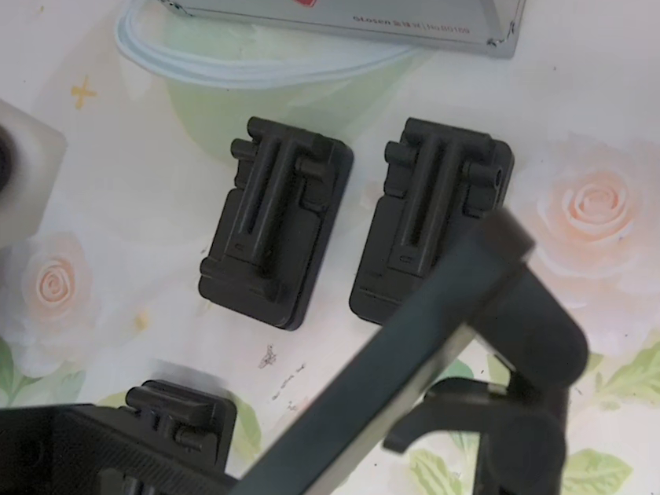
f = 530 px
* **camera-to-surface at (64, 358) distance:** 43.4 centimeters
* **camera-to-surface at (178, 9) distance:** 43.4 centimeters
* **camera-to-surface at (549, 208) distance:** 28.3 centimeters
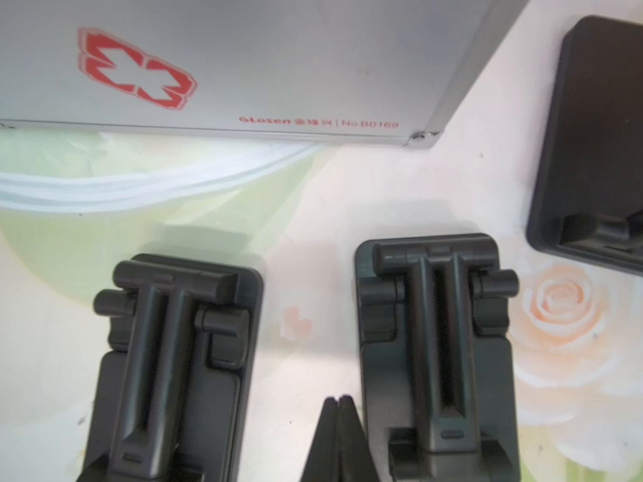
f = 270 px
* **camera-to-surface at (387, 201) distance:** 14.5 centimeters
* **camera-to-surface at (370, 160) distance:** 14.7 centimeters
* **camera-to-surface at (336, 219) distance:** 14.7 centimeters
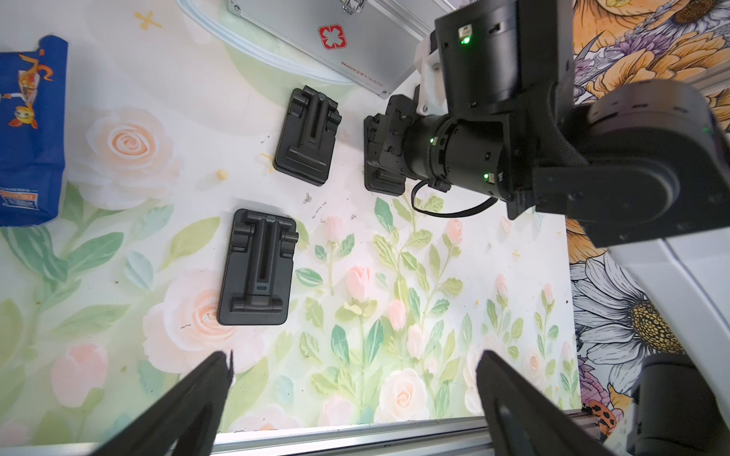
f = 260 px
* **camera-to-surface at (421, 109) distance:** 26.2 centimeters
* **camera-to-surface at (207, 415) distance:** 8.0 centimeters
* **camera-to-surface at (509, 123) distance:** 17.1 centimeters
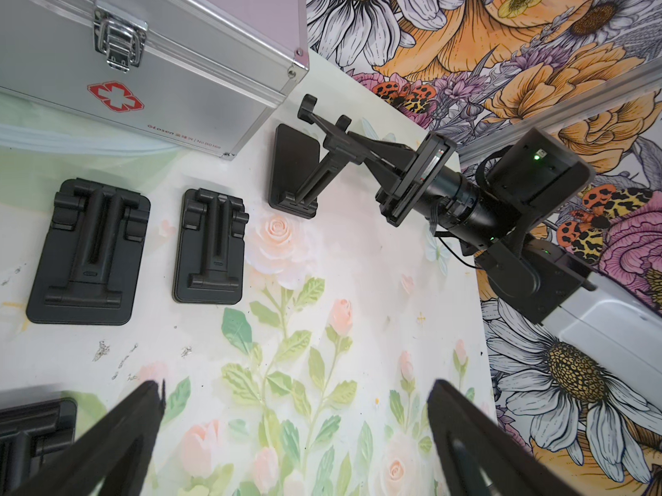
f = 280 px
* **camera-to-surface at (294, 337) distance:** 35.3 centimeters
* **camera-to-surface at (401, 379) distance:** 47.5 centimeters
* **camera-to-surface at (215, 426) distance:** 27.2 centimeters
